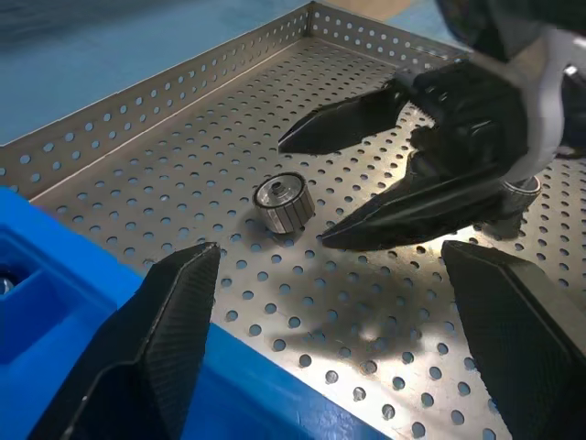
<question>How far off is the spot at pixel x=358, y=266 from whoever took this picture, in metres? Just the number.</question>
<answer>0.219</answer>
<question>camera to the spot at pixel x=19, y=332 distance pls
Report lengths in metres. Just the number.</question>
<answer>0.148</answer>
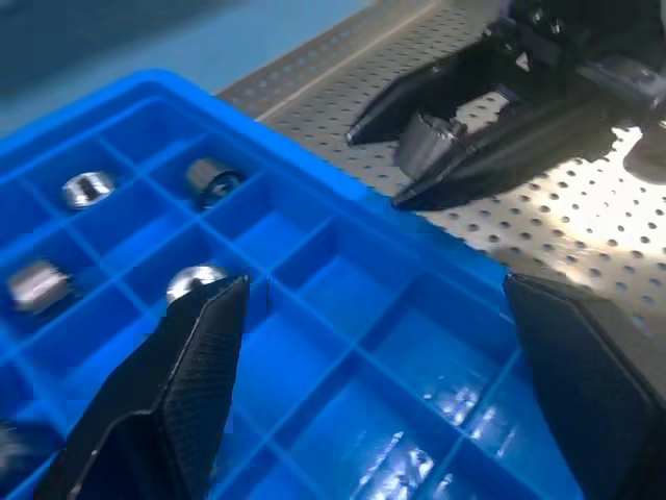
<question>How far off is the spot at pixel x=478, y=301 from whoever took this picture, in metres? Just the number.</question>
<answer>0.181</answer>
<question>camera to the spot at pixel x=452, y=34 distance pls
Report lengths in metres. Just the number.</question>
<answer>0.443</answer>
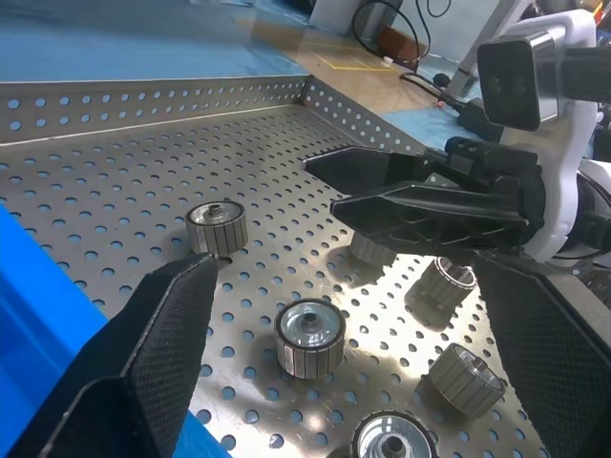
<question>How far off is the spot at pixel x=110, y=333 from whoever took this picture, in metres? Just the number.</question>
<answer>0.063</answer>
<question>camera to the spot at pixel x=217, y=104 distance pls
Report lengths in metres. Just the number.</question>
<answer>0.370</answer>
